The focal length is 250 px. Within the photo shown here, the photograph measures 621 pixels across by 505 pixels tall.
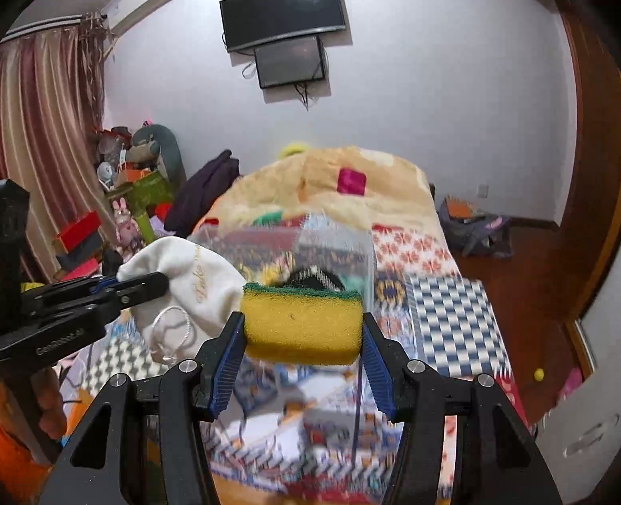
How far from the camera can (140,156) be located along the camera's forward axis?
1.432 metres

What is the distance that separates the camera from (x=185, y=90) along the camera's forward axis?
4.327 feet

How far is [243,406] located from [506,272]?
4.793 feet

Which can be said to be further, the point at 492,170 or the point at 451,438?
the point at 492,170

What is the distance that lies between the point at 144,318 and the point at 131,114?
7.360 ft

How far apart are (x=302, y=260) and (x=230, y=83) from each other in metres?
1.533

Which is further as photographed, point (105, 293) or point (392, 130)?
point (392, 130)

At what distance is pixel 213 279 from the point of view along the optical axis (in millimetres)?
155

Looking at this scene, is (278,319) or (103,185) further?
(103,185)

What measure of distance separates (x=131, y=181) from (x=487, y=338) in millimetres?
1838

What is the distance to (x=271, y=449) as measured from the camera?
0.164 metres

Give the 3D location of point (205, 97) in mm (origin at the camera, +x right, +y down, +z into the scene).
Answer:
(-705, -1072, 1347)

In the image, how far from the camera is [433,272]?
1.402 feet

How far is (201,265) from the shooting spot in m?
0.159

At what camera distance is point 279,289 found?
117 millimetres

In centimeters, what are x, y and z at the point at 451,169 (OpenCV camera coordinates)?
(92.8, -54.2, 136.6)

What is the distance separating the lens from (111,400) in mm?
46

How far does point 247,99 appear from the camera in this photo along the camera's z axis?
1340 millimetres

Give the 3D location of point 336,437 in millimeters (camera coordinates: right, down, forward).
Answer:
(25, 162, 174)

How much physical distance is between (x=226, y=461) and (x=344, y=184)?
0.706 m

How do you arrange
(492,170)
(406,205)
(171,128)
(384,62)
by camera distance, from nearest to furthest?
(406,205), (384,62), (492,170), (171,128)

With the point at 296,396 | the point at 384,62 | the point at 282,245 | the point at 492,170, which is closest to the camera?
the point at 296,396

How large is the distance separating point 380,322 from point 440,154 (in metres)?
1.465
